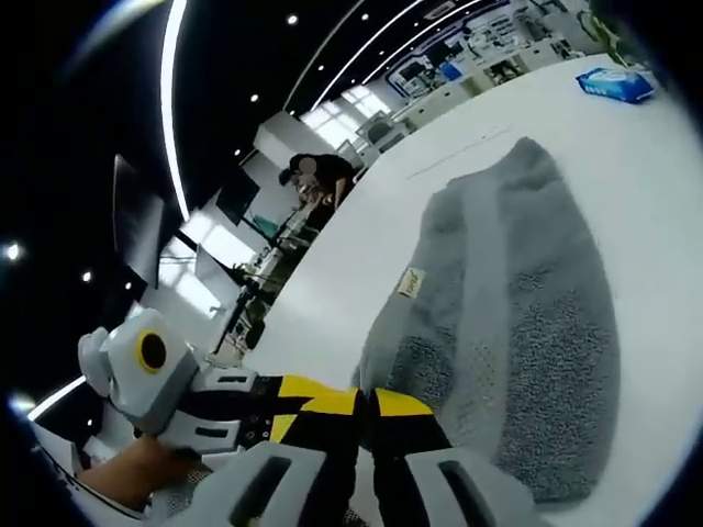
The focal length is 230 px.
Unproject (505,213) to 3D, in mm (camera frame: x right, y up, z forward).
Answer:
(138, 64, 183)

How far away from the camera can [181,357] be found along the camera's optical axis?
12.2 cm

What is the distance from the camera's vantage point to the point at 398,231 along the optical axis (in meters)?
0.38

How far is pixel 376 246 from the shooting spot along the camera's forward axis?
0.41 meters

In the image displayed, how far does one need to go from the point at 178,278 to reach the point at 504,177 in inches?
178.51

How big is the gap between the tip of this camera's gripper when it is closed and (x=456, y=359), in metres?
0.05

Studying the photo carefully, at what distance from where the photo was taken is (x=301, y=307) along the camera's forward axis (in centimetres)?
50.4

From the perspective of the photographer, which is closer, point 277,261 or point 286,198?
point 277,261

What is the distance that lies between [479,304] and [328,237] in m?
0.63

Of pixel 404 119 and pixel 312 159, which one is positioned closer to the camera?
pixel 312 159

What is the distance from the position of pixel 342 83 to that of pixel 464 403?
6518 millimetres

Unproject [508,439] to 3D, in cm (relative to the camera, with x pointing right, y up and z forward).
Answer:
(8.1, -8.8, 8.6)

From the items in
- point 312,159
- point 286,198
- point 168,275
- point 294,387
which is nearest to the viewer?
point 294,387

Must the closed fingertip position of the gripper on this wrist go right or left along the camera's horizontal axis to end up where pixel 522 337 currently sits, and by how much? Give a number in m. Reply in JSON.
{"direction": "right", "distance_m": 0.088}

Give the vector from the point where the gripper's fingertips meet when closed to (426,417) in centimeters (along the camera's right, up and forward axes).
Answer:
(1.5, 0.0, -4.8)

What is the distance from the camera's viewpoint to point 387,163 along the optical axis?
0.87m

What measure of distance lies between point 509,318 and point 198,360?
234 millimetres

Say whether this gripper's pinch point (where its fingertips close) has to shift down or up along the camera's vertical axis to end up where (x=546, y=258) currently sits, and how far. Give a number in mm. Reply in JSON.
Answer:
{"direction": "up", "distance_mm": 71}

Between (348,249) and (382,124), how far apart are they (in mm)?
2326

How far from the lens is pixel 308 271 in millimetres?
660

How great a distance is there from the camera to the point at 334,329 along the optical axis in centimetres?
33.1

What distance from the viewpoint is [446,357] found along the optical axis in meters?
0.14

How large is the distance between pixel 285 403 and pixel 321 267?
1.574 ft

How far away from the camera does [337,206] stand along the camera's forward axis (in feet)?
6.56

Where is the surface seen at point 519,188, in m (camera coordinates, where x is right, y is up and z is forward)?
(0.161, 0.094, 0.183)

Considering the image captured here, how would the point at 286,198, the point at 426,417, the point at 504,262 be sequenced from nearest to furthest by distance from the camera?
the point at 426,417
the point at 504,262
the point at 286,198

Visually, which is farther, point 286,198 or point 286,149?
point 286,198
